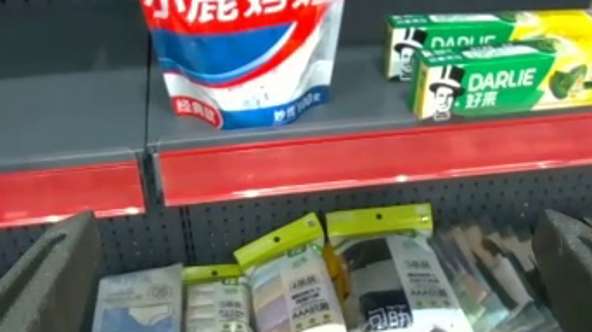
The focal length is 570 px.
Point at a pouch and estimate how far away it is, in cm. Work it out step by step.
Position in the image: (236, 25)
Edge pixels: (151, 34), (338, 34)
Size in pixels = 338 - 151 = 187 px
True size ~ 13.1 cm
Depth = focal length * true size / size in pixels = 570 * 13.1 / 187 = 39.9 cm
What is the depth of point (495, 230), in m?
0.91
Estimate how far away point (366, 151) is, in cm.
42.2
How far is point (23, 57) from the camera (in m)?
0.54
